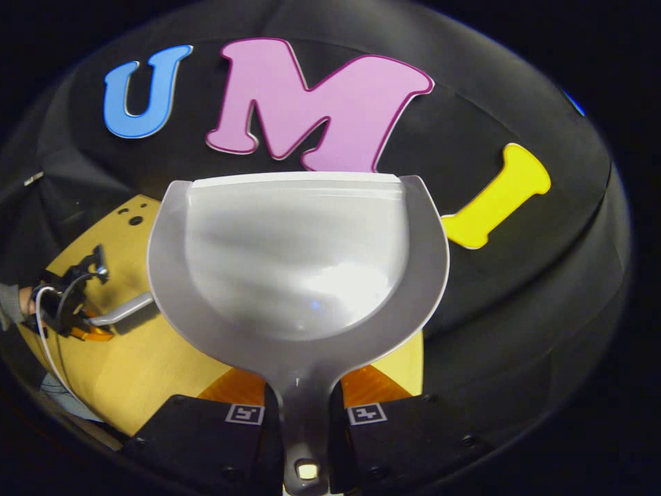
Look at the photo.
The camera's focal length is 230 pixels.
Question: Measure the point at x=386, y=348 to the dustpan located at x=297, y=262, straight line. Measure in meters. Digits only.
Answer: 0.091

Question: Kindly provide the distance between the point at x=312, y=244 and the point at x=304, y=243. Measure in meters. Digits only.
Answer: 0.006

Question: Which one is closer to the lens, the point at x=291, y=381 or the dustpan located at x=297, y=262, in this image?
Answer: point at x=291, y=381

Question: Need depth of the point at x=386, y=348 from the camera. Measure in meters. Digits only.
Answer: 0.107

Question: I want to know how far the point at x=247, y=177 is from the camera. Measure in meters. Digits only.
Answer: 0.158

